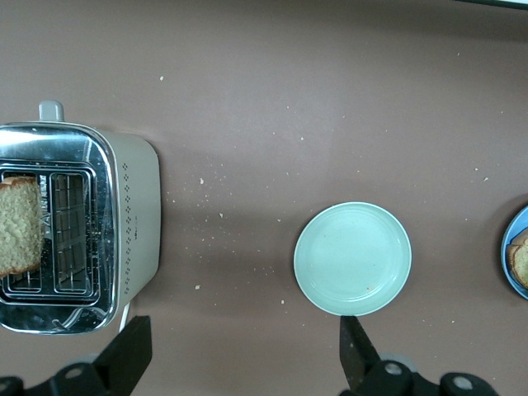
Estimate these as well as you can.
Of the slice and the blue plate at (352, 251), which one is closer to the gripper's fingertips? The slice.
which direction does the toaster need to be dragged to reach the blue plate at (352, 251), right or left? Right.
Which vertical direction, in this photo, should the gripper move to put distance between itself and the toaster? Down.
To get to the blue plate at (352, 251), which way along the depth axis does the toaster move, closer to the camera or farther from it? Farther.
